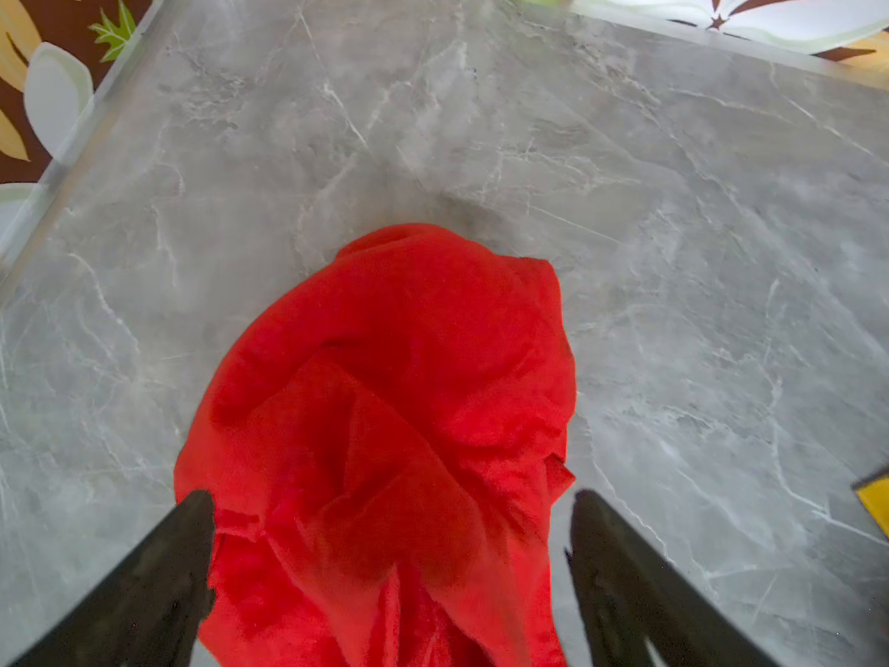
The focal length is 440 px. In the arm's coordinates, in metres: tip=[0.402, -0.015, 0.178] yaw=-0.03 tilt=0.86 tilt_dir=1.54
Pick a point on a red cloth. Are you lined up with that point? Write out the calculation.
Red cloth: at (377, 441)
Spot straight below the gripper: (386, 505)
Offset right in the picture ≈ -0.003 m
Offset up in the picture ≈ 0.018 m
Picture right, in the arm's axes = (cos(yaw), sin(yaw)) = (cos(-0.03), sin(-0.03)) = (1.000, -0.030)
Picture up, in the arm's axes = (-sin(yaw), cos(yaw)) = (0.030, 1.000)
Move = offset right × picture right + offset up × picture up = -0.003 × (1.000, -0.030) + 0.018 × (0.030, 1.000) = (-0.002, 0.018) m
Goal = tip + move = (0.402, -0.015) + (-0.002, 0.018) = (0.400, 0.003) m
Length of the move = √((-0.002)² + 0.018²) = 0.018 m
Lined up (within 0.02 m)? 0.018 < 0.02, so yes
